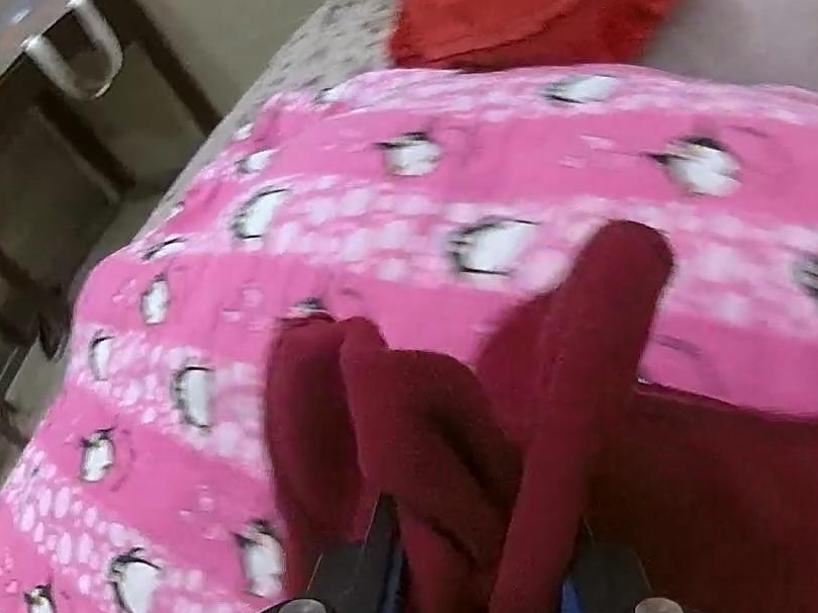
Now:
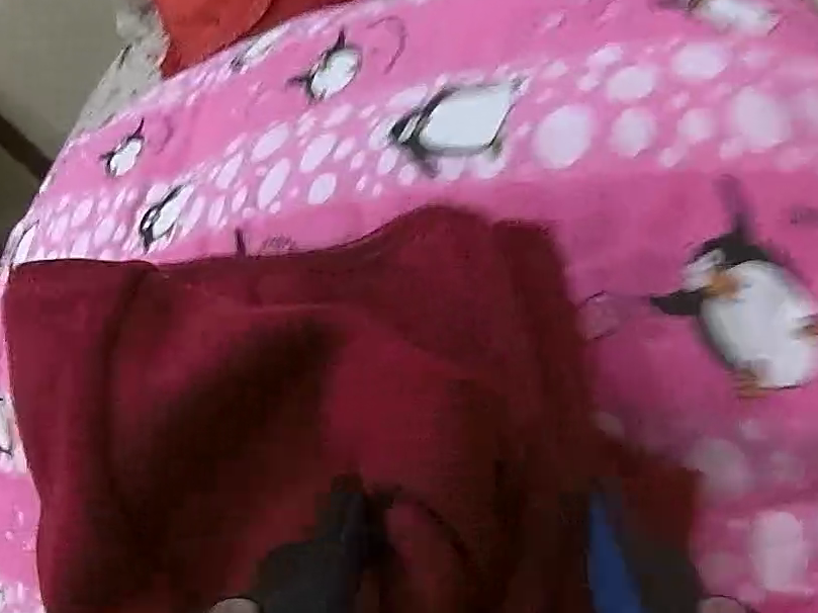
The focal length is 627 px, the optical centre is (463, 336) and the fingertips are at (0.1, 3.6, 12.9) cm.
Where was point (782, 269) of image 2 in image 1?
out of view
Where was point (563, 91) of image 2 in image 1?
out of view
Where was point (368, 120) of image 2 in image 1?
[767, 248]
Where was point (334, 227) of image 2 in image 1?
[755, 356]
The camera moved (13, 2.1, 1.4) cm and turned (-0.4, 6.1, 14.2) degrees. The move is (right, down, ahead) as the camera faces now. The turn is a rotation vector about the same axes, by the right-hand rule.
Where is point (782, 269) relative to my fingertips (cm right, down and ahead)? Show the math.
Match in image 1: out of view, so can't triangulate
Estimated depth ≈ 15.5 cm
Right of the camera ≈ 8.7 cm
Down from the camera ≈ -1.8 cm
Offset = (right, down, depth) - fingertips = (8.7, -1.8, 15.5) - (0.1, 3.6, 12.9) = (8.6, -5.4, 2.6) cm
Would closing now pinch that exact spot? no
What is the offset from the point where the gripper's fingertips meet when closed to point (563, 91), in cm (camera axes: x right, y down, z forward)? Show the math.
Match in image 1: out of view, so can't triangulate
Estimated depth ≈ 19.8 cm
Right of the camera ≈ 3.4 cm
Down from the camera ≈ -8.3 cm
Offset = (right, down, depth) - fingertips = (3.4, -8.3, 19.8) - (0.1, 3.6, 12.9) = (3.3, -11.9, 6.9) cm
Would closing now pinch that exact spot? no
